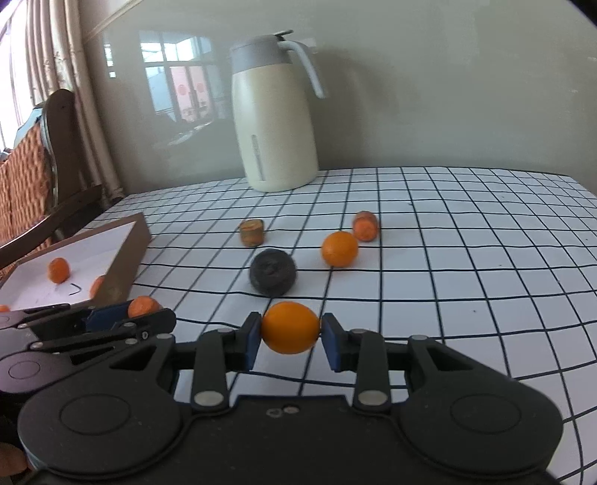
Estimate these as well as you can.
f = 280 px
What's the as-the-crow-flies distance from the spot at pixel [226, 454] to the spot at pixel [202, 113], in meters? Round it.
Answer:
0.65
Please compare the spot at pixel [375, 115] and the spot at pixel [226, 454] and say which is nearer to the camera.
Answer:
spot at pixel [226, 454]
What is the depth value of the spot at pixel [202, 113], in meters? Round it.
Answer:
0.55
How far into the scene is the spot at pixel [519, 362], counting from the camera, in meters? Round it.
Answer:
0.13
